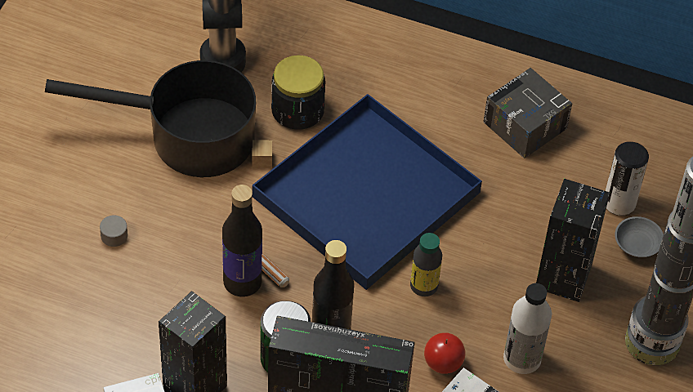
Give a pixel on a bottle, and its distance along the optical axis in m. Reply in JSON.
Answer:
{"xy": [528, 331], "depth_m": 2.851}

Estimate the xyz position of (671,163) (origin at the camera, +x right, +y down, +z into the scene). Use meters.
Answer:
(0.534, -0.053, 3.197)

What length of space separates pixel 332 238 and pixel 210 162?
0.231 m

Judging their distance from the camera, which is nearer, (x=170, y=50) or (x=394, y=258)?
(x=394, y=258)

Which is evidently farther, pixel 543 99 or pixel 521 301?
pixel 543 99

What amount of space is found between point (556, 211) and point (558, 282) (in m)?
0.163

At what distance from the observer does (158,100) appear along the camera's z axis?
3163 millimetres

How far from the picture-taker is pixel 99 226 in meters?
3.078

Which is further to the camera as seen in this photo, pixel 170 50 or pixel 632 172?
pixel 170 50

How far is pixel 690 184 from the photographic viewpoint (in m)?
2.631

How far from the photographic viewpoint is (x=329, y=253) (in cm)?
278.4

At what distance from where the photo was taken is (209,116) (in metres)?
3.213

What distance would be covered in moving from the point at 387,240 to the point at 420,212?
0.253 ft

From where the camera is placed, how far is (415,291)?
302.2 cm

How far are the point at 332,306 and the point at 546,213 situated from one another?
456mm

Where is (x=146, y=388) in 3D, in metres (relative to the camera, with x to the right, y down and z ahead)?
(-0.295, 0.284, 2.874)

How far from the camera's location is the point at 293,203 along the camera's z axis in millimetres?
3115

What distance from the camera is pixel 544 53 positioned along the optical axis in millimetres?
4445
